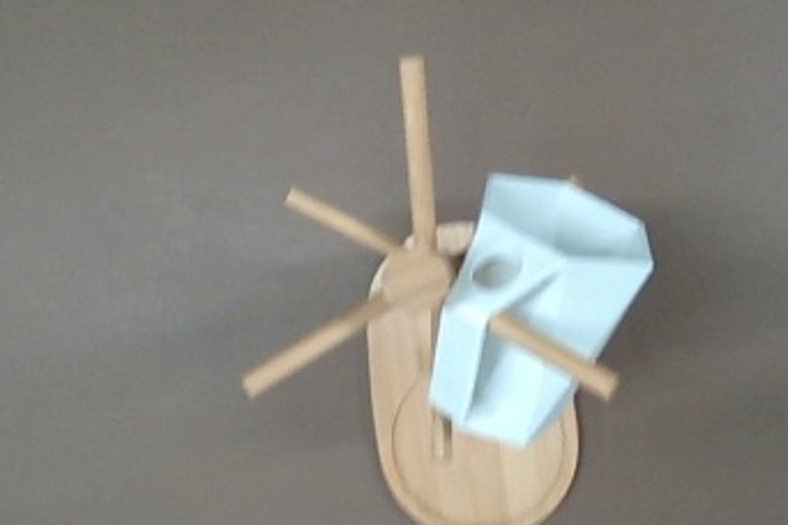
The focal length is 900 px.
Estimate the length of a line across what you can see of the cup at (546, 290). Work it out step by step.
Real size ~ 12.5 cm
Edges: (494, 439), (583, 189)
Apparent size = sqrt((583 - 494)**2 + (439 - 189)**2) = 265 px
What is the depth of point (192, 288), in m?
0.64
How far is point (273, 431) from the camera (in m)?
0.64
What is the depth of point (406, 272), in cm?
33.0
